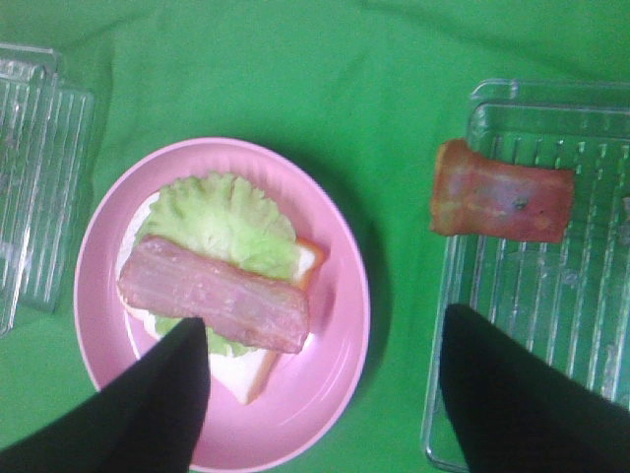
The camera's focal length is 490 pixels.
Distance of the bacon at (501, 193) from the lens? Answer: roughly 28.4 centimetres
How far do you reckon the bacon at (501, 193) is from the plate at (335, 393)? Answer: roughly 15.5 centimetres
So how far away from us is point (10, 59) in this picture? Answer: roughly 40.6 centimetres
